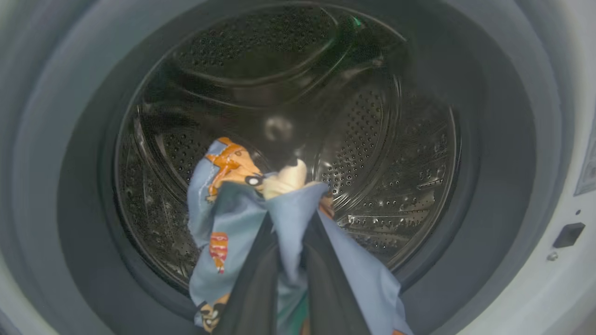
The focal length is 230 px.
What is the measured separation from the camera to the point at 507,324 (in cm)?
17.9

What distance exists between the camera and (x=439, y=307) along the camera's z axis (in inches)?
7.71

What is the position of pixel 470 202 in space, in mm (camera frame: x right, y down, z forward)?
(142, 35, 187)

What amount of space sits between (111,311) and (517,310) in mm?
300

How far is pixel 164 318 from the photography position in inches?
7.22

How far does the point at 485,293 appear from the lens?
167 millimetres

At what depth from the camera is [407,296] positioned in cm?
22.7

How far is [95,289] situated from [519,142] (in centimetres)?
26.4

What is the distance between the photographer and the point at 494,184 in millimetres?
159

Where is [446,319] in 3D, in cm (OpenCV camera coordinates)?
(12.5, 13.6, 18.7)

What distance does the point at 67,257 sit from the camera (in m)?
0.105

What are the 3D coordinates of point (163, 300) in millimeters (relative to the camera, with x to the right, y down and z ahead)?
(-123, 125, 197)

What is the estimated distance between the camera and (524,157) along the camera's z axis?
128 mm

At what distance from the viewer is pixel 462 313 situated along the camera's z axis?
178 mm
